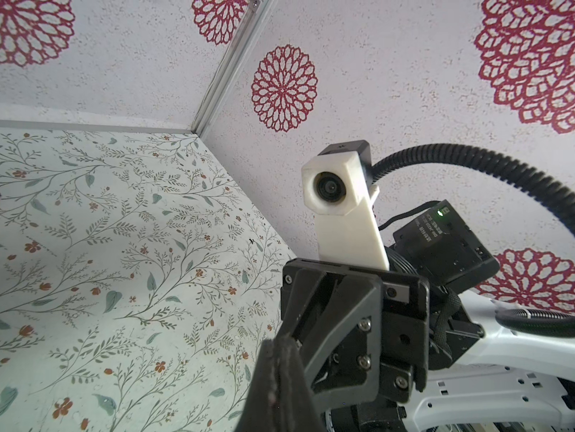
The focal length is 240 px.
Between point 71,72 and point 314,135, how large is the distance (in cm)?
54.7

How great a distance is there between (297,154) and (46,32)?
1.810 ft

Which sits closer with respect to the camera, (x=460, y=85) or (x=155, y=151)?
(x=460, y=85)

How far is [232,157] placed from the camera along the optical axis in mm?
801

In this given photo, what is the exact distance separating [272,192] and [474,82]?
53.8 cm

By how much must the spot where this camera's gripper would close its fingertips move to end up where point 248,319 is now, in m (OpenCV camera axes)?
(-0.075, 0.142, 0.383)

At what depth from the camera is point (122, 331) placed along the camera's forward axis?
33.4 centimetres

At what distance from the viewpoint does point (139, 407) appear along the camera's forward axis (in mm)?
298

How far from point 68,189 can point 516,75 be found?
0.846 m

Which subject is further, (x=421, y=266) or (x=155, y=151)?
(x=155, y=151)

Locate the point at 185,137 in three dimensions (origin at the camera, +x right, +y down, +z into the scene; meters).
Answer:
(-0.317, -0.225, 0.727)

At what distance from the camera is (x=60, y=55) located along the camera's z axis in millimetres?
426

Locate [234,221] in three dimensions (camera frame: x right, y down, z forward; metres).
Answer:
(-0.143, 0.013, 0.634)

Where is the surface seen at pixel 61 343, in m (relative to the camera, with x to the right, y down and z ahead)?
(-0.279, 0.147, 0.286)

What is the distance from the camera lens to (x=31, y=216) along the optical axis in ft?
1.135

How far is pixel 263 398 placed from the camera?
64 millimetres

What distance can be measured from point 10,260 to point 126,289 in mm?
141

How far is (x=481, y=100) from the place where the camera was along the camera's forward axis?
505 mm

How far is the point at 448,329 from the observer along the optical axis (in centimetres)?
23.8

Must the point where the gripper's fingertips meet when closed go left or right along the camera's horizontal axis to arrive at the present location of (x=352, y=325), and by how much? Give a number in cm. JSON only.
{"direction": "right", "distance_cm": 4.0}

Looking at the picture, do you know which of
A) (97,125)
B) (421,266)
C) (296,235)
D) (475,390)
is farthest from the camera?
(296,235)

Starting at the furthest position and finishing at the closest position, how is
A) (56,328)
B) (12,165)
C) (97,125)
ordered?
(97,125) → (12,165) → (56,328)

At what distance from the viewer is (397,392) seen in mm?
148

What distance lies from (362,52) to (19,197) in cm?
70.6

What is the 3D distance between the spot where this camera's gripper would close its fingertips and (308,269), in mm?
81

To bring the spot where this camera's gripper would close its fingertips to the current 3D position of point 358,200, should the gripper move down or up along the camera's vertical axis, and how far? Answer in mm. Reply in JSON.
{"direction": "up", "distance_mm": 59}

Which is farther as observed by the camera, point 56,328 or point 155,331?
point 155,331
